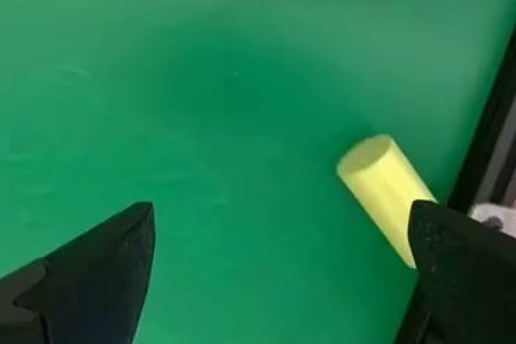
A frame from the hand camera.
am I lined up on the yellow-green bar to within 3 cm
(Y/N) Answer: N
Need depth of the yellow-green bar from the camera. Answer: 21.2 cm
